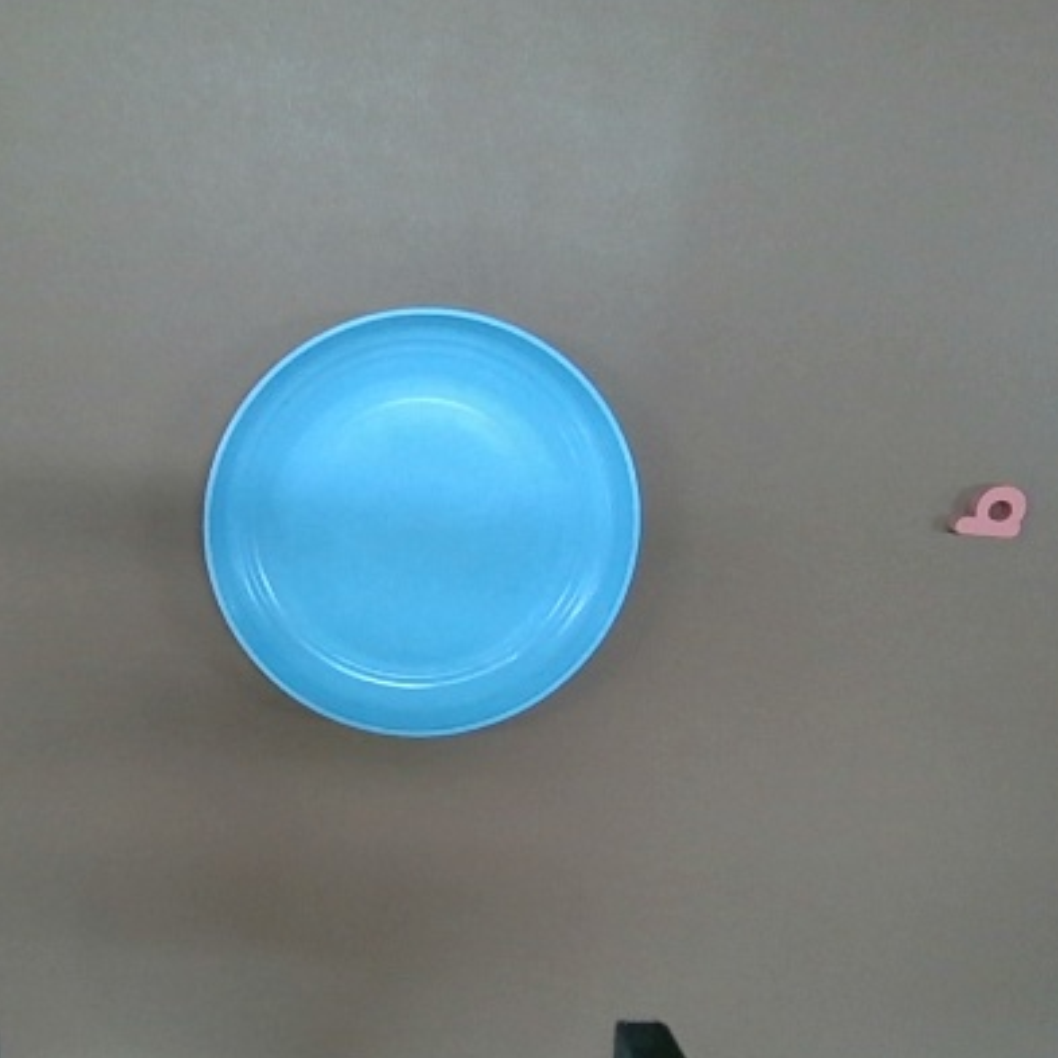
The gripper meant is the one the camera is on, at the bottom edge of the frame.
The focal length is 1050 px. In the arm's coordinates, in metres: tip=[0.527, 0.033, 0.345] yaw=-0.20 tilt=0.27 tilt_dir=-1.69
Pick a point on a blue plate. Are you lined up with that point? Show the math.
Blue plate: at (426, 523)
Going straight down, the gripper lands at: (333, 524)
Gap right in the picture ≈ 0.044 m
Gap up in the picture ≈ -0.001 m
Picture right, in the arm's axes = (cos(yaw), sin(yaw)) = (cos(-0.20), sin(-0.20)) = (0.980, -0.199)
Picture up, in the arm's axes = (-sin(yaw), cos(yaw)) = (0.199, 0.980)
Move = gap right * picture right + gap up * picture up = 0.044 * (0.980, -0.199) + (-0.001) * (0.199, 0.980) = (0.043, -0.010) m
Target = tip + move = (0.527, 0.033) + (0.043, -0.010) = (0.570, 0.023) m
Distance to move = sqrt(0.043^2 + (-0.010)^2) = 0.044 m
Lined up (within 0.02 m)? 0.044 >= 0.02, so no
